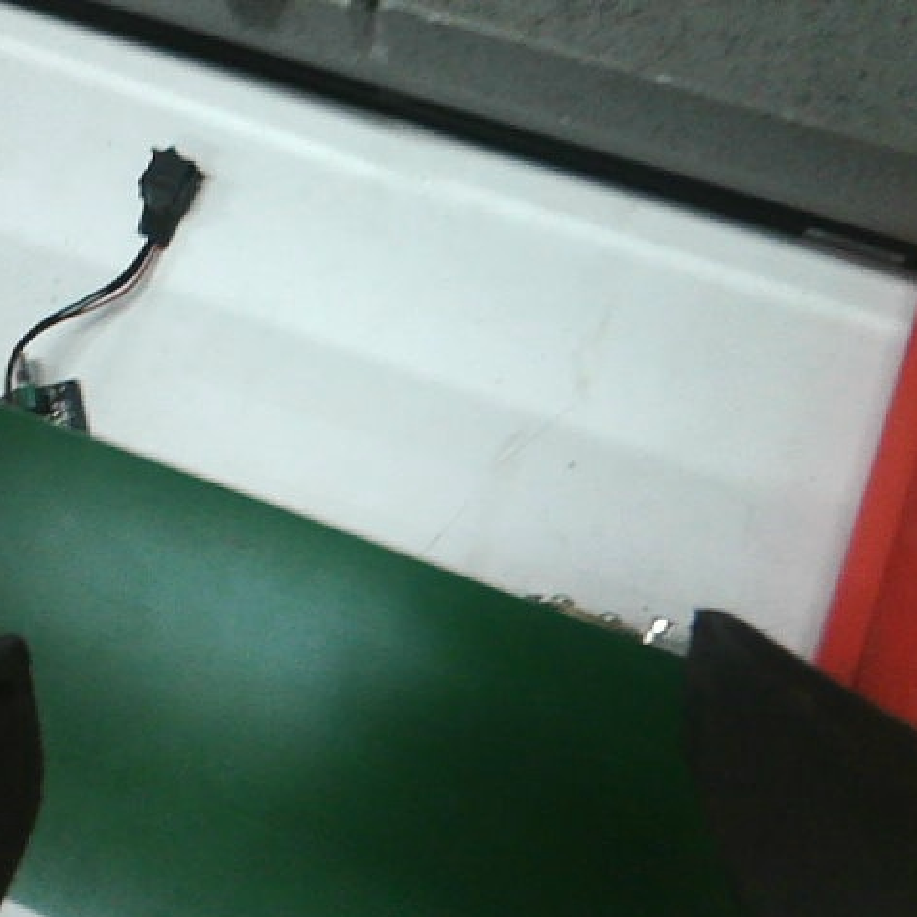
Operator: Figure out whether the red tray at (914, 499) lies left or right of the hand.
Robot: right
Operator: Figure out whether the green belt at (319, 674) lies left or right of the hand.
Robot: left
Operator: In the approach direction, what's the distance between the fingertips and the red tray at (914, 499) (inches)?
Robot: 8.8
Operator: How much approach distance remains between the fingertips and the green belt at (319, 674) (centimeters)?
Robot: 15.5
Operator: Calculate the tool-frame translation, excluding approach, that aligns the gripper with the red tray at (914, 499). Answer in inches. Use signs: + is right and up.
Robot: (8.0, -2.9)
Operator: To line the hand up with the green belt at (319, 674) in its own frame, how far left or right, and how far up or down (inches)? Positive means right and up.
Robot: (-0.6, -4.1)
